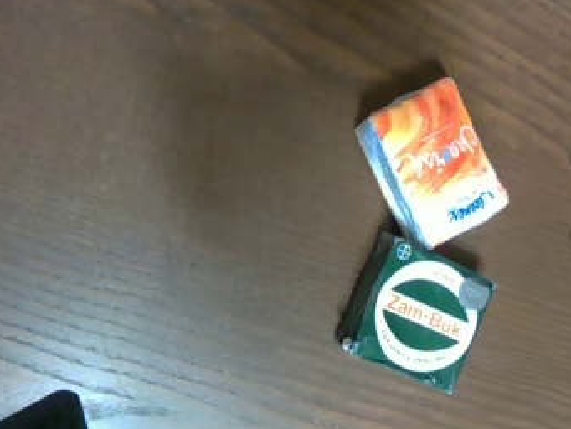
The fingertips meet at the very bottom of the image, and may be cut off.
Input: Check whether the green square packet lies right of the TCP. True or false?
Output: True
Input: Along the approach direction, how far is the green square packet past the fingertips? Tell me briefly.
Output: Roughly 155 millimetres.
